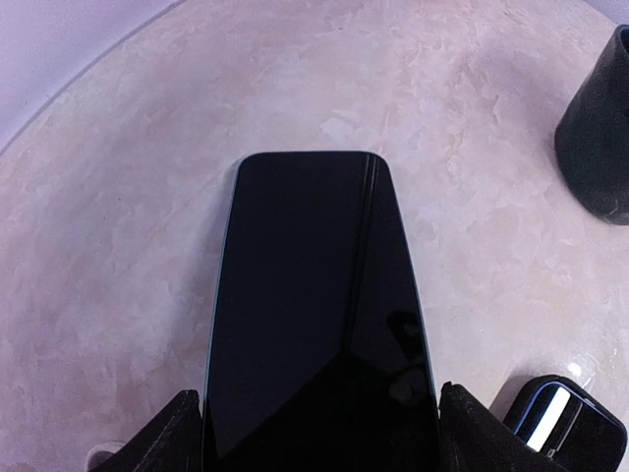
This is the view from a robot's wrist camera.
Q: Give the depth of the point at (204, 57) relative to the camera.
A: 208 millimeters.
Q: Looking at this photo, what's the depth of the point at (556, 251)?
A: 150 millimeters.
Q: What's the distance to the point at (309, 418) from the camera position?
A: 95 millimeters.
